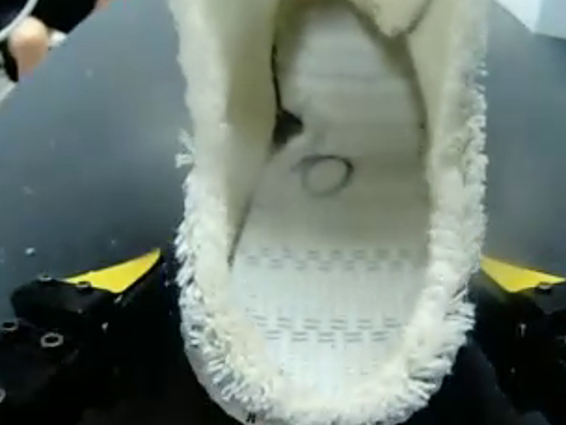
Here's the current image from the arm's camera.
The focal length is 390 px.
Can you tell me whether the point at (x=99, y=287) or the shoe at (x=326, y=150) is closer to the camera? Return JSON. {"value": "point at (x=99, y=287)"}
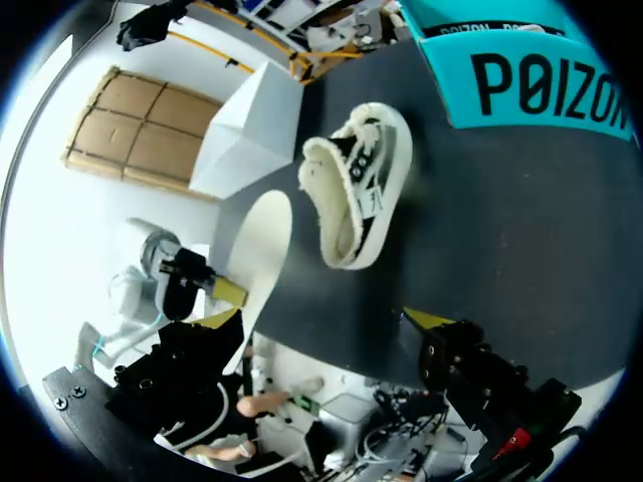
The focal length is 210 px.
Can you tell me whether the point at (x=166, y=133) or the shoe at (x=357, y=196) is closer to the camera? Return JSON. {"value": "shoe at (x=357, y=196)"}
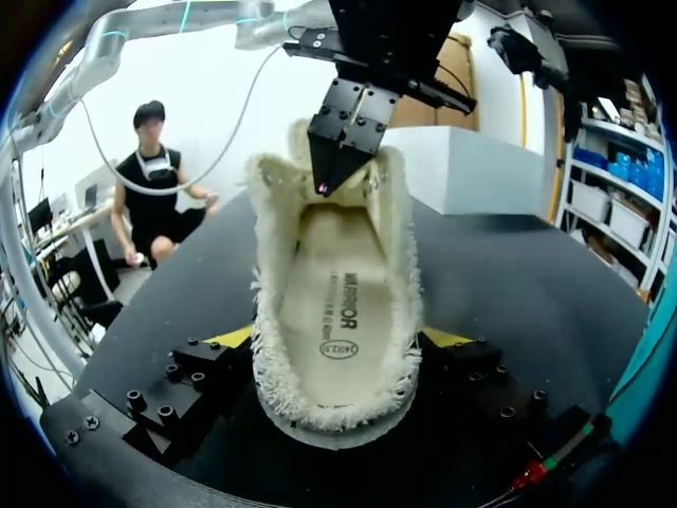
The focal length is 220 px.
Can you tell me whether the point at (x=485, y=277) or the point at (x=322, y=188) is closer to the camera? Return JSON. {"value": "point at (x=322, y=188)"}
